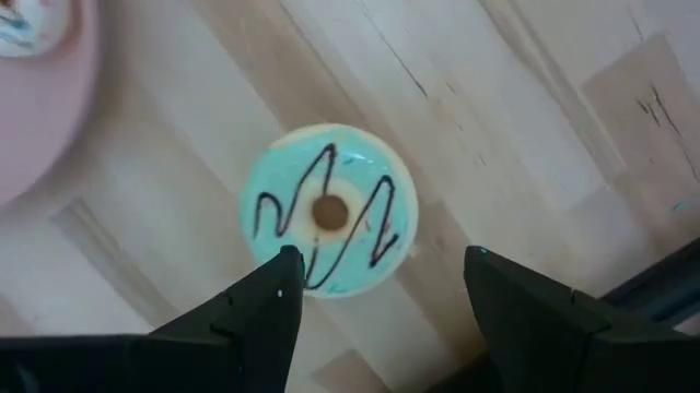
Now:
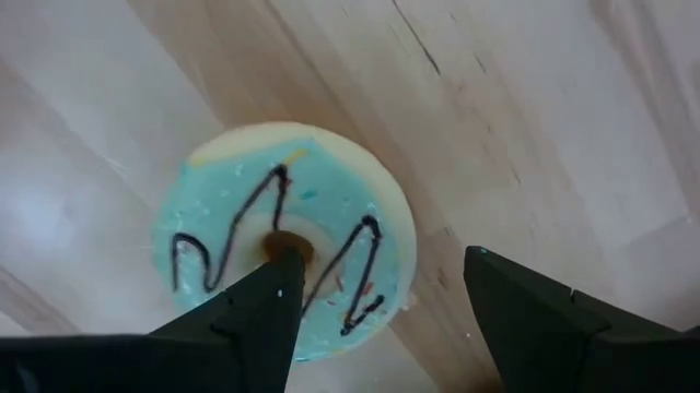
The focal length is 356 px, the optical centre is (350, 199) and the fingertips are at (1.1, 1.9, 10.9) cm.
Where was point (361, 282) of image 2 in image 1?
[382, 223]
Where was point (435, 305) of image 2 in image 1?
[435, 263]
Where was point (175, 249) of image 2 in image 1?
[259, 204]
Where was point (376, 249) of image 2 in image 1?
[392, 198]
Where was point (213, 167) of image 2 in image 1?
[289, 146]
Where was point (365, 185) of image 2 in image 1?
[383, 156]
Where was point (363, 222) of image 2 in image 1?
[383, 179]
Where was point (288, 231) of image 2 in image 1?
[331, 195]
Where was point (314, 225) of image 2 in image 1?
[350, 184]
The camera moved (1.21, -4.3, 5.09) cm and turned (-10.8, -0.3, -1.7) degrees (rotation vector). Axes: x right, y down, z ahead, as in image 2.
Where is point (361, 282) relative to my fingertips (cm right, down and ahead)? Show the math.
Same point in image 1: (382, 223)
Lens distortion: small
With the camera's turn undone = (382, 223) rotated by (10.8, 0.3, 1.7) degrees = (384, 157)
Shift in y = 157 - 282 = -125 px
Pixels from centre = 157 - 199 = -42 px
Depth = (focal length * move down - pixels from centre * move ahead) / shift = (356 * (-4.3) - (-42) * 5.09) / (-125) = (-1530.8 - (-213.78)) / (-125) = -1317.02 / (-125) = 10.5 cm
Right of the camera = (x - centre x) * depth / focal length = (361 - 350) * 10.5 / 356 = 0.3 cm
Down from the camera = (y - centre y) * depth / focal length = (282 - 199) * 10.5 / 356 = 2.4 cm
Offset = (right, down, depth) - fingertips = (0.3, 2.4, 10.5) - (1.1, 1.9, 10.9) = (-0.8, 0.5, -0.4) cm
Between the fingers? yes
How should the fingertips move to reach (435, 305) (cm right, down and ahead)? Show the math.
Same point in image 1: (435, 263)
Lens distortion: small
With the camera's turn undone = (435, 263) rotated by (10.8, 0.3, 1.7) degrees = (435, 198)
Shift in y = 198 - 305 = -107 px
Pixels from centre = 198 - 199 = -1 px
Depth = (focal length * move down - pixels from centre * move ahead) / shift = (356 * (-4.3) - (-1) * 5.09) / (-107) = (-1530.8 - (-5.09)) / (-107) = -1525.71 / (-107) = 14.3 cm
Right of the camera = (x - centre x) * depth / focal length = (435 - 350) * 14.3 / 356 = 3.4 cm
Down from the camera = (y - centre y) * depth / focal length = (305 - 199) * 14.3 / 356 = 4.3 cm
Offset = (right, down, depth) - fingertips = (3.4, 4.3, 14.3) - (1.1, 1.9, 10.9) = (2.3, 2.4, 3.4) cm
Between the fingers? no
